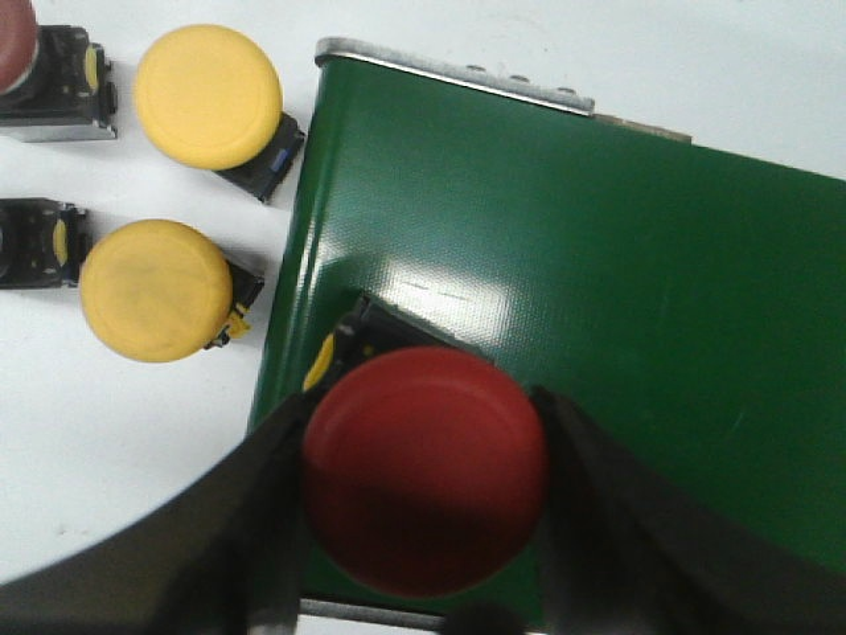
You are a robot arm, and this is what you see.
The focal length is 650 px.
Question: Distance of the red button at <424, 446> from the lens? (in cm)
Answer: About 9.7 centimeters

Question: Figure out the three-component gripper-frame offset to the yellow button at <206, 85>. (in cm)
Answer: Left 5.6 centimeters, then up 6.2 centimeters, then forward 8.4 centimeters

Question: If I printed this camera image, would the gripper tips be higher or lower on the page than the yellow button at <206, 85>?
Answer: Lower

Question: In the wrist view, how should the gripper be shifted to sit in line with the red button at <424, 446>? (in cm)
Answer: Right 0.0 centimeters, then up 1.6 centimeters

